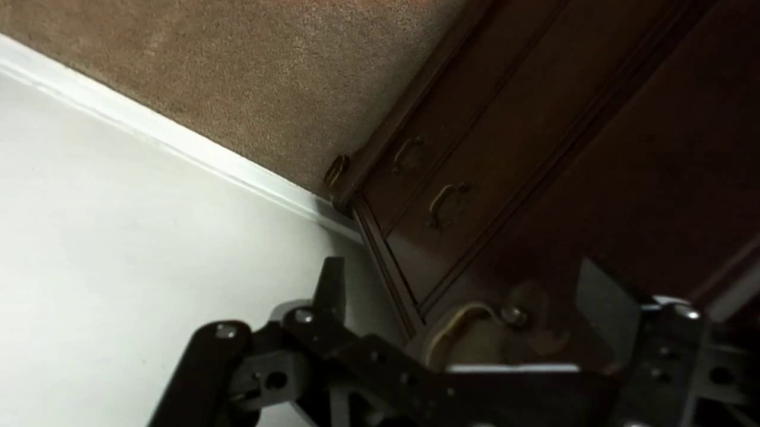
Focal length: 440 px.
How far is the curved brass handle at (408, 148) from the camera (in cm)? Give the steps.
Actual size ≈ 7.5 cm
Edge pixels: (392, 172), (418, 135)
Size in pixels = √((418 - 392)² + (172 - 135)²) = 45 px
Distance = focal length × actual size / size in pixels = 440 × 7.5 / 45 = 73.3 cm
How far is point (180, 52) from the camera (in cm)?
71.6
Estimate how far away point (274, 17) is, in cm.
72.4
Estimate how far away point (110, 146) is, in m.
0.621
